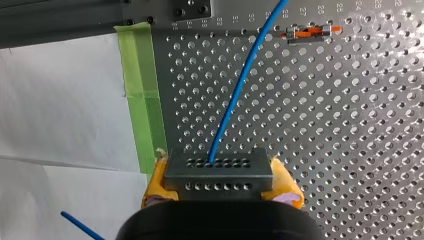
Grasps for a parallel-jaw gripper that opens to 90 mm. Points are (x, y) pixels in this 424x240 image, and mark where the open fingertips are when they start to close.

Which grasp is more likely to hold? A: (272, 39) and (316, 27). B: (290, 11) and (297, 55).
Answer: B

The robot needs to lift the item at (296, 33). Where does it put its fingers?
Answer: [[308, 12], [308, 51]]

